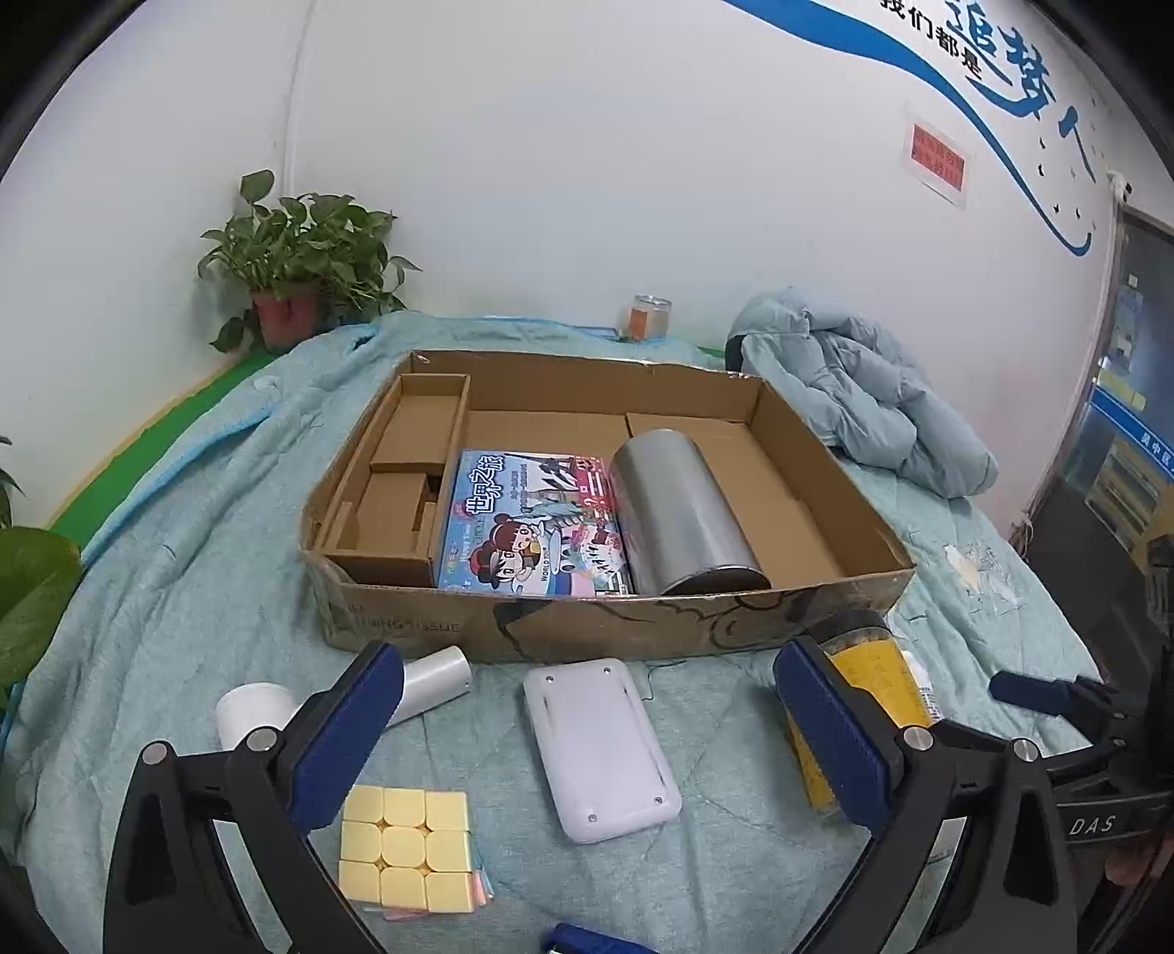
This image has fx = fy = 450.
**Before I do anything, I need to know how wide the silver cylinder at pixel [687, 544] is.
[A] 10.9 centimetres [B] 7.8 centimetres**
[B] 7.8 centimetres

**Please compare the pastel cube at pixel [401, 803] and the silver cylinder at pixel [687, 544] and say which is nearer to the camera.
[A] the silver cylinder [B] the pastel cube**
[B] the pastel cube

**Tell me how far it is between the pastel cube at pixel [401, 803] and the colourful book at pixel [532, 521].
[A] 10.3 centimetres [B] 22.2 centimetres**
[B] 22.2 centimetres

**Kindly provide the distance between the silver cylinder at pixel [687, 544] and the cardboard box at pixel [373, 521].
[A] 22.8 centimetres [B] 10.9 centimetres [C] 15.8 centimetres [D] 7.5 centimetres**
[A] 22.8 centimetres

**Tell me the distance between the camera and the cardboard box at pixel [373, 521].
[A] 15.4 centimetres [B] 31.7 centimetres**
[B] 31.7 centimetres

